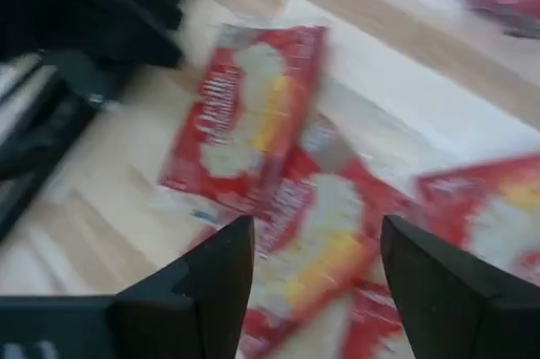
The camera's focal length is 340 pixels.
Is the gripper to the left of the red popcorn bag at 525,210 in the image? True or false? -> true
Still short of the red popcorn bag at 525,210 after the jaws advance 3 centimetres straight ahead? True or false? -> true
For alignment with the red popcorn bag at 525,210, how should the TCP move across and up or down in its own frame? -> 11.4 centimetres right / 2.5 centimetres down
